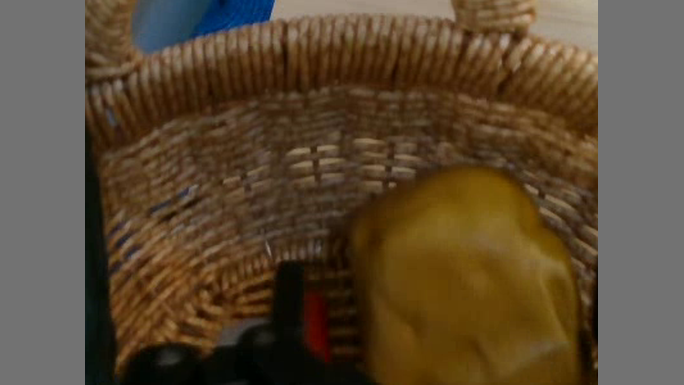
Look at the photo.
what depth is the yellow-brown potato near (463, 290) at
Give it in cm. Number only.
18.0
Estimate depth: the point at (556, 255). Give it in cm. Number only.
18.2
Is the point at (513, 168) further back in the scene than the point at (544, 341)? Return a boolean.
True
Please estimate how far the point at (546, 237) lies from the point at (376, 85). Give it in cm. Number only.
5.4
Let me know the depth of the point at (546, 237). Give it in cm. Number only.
18.5
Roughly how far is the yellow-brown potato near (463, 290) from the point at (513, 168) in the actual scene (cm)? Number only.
4.2
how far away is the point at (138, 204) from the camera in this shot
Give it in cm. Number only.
21.5
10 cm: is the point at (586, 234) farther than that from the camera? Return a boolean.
True
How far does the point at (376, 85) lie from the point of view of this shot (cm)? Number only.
19.1
